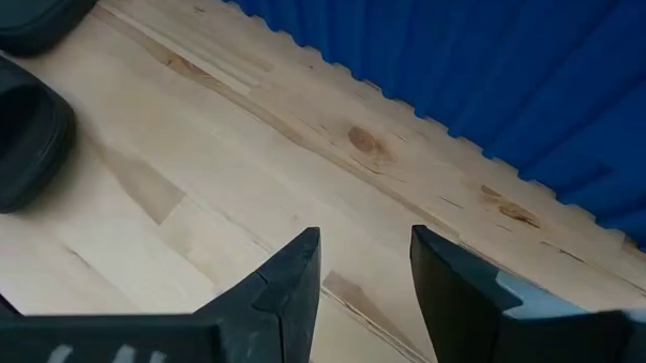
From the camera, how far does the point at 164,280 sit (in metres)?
0.255

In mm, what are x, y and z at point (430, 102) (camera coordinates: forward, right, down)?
(266, 83, -61)

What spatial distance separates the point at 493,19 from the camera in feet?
0.576

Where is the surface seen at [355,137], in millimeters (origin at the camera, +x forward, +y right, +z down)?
(286, 27, -36)

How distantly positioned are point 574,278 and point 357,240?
0.512ft

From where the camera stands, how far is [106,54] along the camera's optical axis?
32.9 cm

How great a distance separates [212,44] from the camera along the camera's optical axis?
0.327 metres

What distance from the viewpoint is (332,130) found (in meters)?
0.289

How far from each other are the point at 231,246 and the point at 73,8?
11.05 inches

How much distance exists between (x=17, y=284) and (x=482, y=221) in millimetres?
343

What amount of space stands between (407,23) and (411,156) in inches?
4.00

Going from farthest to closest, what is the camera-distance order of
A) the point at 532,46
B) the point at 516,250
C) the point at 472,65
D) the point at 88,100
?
the point at 88,100, the point at 516,250, the point at 472,65, the point at 532,46

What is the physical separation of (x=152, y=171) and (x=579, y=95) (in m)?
0.294

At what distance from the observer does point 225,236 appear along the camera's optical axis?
10.37 inches

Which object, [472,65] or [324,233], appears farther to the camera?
[324,233]

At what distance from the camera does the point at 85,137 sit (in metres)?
0.299

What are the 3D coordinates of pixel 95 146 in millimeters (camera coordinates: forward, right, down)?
(296, -189, -29)

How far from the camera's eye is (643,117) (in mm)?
162

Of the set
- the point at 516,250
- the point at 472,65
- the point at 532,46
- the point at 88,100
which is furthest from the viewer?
the point at 88,100

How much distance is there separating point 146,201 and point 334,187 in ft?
0.484

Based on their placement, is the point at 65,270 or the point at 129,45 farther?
the point at 129,45

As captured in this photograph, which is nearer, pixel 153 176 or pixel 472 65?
pixel 472 65

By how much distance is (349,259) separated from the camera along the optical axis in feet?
0.827
